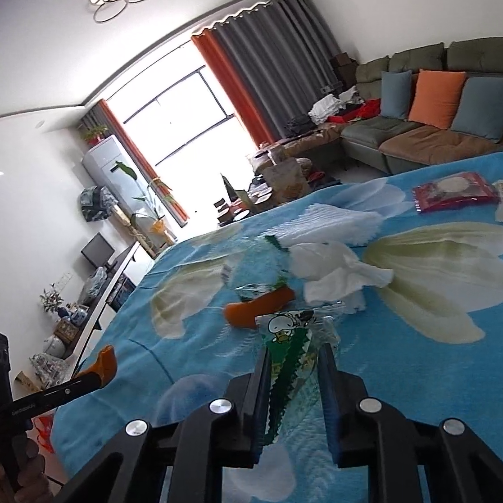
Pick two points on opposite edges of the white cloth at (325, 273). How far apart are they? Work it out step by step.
Physical size ≈ 7.3 cm
Endpoints: (290, 268), (389, 283)
Size in the image = √((389 - 290)² + (283 - 268)²) = 100 px
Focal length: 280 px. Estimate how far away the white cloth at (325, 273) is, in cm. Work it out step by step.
Depth = focal length · physical size / size in the image = 280 · 7.3 / 100 = 20.4 cm
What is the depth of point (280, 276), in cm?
24.6
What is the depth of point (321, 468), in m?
0.121
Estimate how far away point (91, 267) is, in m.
2.254
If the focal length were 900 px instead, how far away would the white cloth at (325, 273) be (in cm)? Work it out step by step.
Depth = focal length · physical size / size in the image = 900 · 7.3 / 100 = 65.7 cm
